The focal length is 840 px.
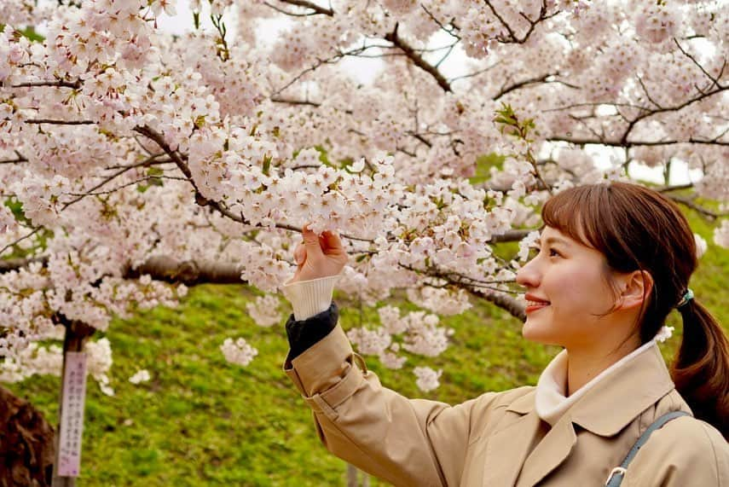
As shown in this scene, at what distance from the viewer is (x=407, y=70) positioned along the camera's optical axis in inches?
232

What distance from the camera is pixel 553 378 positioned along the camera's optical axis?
173 centimetres

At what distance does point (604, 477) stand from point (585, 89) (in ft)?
11.6

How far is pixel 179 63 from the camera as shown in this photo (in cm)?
359

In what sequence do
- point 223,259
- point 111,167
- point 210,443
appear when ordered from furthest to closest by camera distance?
point 210,443 → point 223,259 → point 111,167

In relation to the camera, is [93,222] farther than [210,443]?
No

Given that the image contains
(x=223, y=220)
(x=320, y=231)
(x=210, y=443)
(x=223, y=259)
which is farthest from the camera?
(x=210, y=443)

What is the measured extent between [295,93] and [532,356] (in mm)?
4330

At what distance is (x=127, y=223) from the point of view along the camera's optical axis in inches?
163

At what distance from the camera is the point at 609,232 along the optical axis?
1.60 meters

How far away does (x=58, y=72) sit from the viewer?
91.9 inches

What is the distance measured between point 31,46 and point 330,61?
248 cm

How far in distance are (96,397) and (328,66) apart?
337cm

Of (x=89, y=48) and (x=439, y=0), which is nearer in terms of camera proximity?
(x=89, y=48)

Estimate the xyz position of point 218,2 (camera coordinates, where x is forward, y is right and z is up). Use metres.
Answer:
(2.72, -0.47, 0.78)

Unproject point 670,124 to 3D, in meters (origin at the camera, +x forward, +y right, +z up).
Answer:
(4.63, 1.69, 0.65)

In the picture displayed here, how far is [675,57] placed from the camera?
14.4 ft

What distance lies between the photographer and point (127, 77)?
2287mm

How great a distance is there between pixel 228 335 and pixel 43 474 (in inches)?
133

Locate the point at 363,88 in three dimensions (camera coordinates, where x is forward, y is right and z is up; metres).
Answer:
(5.55, -0.01, 1.03)

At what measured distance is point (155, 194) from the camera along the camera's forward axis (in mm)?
4711

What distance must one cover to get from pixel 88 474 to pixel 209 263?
2670 millimetres

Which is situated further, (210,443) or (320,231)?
(210,443)
